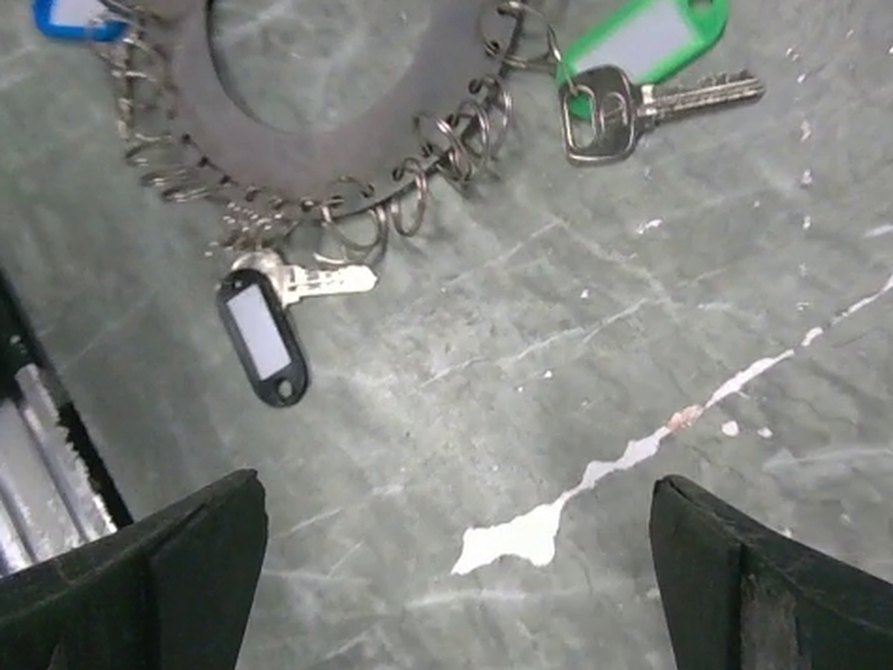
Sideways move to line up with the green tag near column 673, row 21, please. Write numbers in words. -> right five centimetres
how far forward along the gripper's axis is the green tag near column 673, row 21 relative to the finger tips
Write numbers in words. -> twelve centimetres
